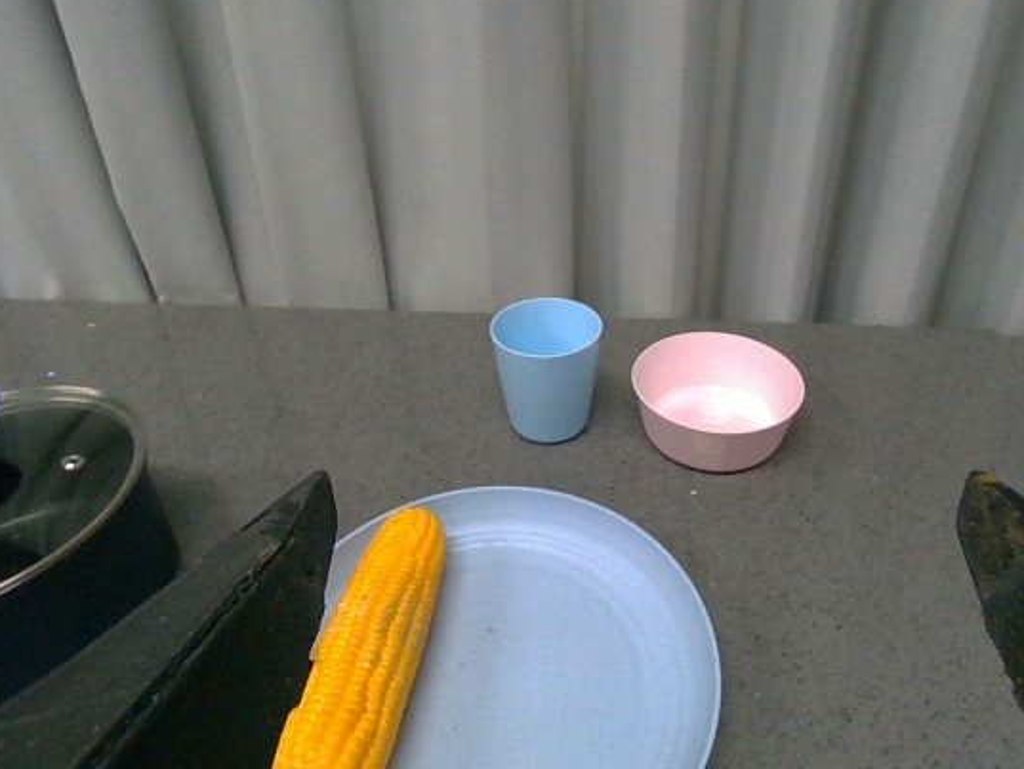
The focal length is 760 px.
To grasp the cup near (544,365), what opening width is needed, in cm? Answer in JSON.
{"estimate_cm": 6.6}
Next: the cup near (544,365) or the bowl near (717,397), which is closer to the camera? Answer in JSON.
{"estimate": "cup"}
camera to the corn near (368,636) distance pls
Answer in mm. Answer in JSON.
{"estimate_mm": 345}
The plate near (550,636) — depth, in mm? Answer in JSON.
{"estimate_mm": 397}
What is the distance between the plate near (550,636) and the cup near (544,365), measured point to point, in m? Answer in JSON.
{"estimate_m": 0.167}
